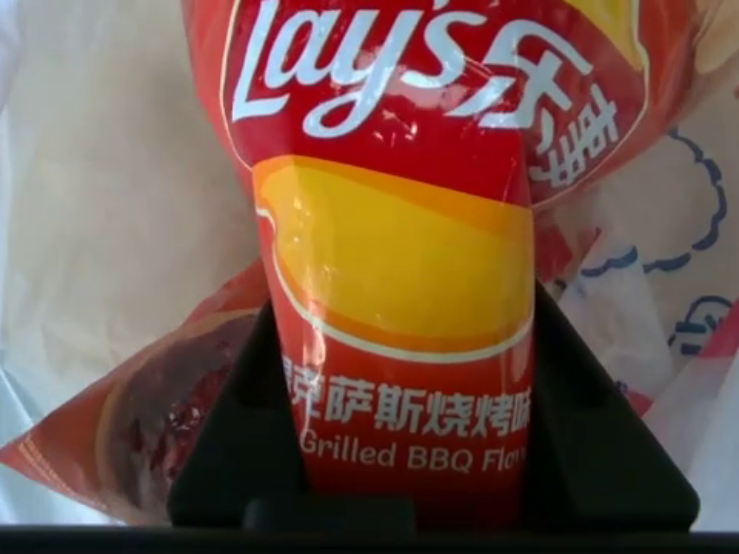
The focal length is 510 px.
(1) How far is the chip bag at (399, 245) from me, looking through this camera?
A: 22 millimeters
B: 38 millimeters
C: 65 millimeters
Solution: C
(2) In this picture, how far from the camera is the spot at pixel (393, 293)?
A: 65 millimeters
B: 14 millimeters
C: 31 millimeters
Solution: A
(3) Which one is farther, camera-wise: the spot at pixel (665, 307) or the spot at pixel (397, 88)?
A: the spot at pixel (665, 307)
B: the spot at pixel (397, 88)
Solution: A
